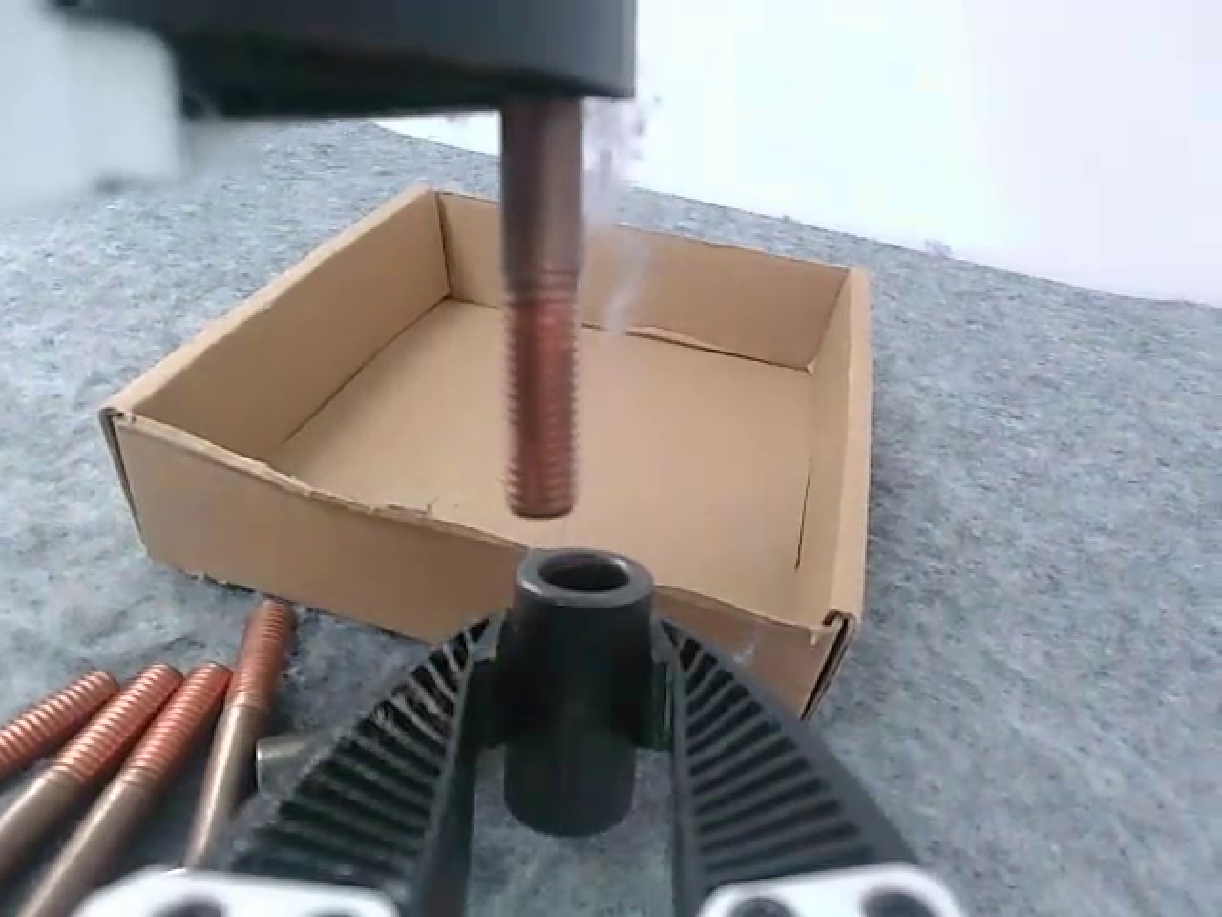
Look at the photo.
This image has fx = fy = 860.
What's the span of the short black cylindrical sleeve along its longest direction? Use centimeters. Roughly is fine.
Maybe 4 centimetres.

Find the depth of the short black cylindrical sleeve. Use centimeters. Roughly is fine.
Roughly 11 centimetres from the viewpoint.

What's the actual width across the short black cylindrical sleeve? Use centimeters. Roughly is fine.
I'd put it at 2 centimetres.

